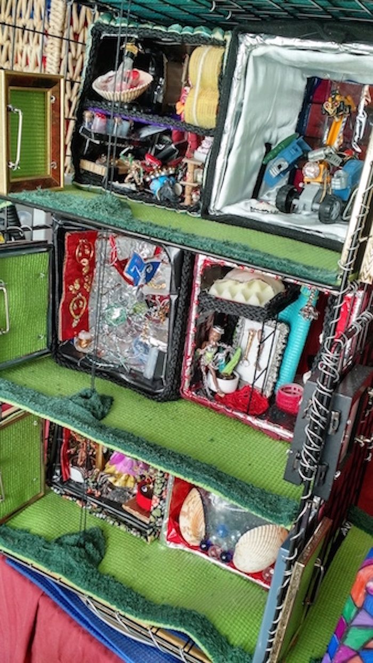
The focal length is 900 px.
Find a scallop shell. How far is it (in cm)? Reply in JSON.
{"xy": [258, 548], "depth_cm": 110.2}
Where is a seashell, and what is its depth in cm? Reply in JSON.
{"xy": [193, 518], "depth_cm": 117.2}
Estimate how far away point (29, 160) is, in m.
1.09
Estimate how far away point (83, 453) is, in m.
1.29
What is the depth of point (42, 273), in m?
1.21
